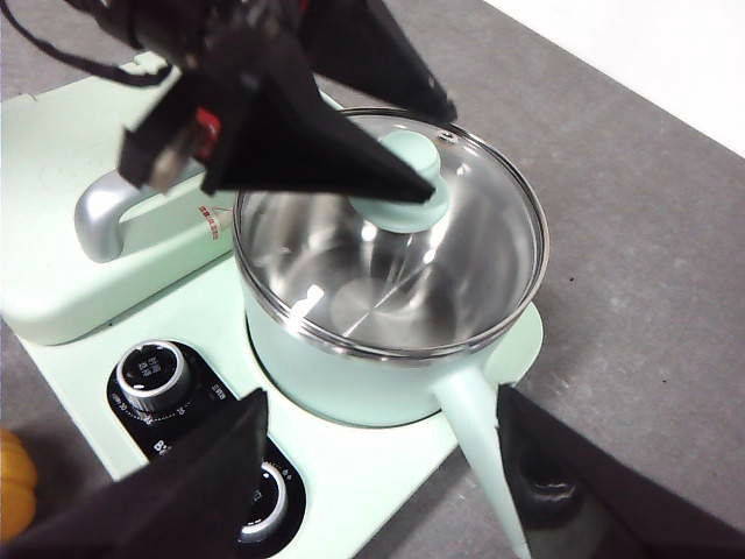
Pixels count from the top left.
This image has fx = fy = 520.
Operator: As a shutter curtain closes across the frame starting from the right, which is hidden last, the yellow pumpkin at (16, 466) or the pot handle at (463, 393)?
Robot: the yellow pumpkin
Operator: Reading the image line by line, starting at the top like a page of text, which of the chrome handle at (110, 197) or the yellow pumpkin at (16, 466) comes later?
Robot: the yellow pumpkin
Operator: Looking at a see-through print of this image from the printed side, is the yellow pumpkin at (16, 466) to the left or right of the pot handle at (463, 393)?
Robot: left
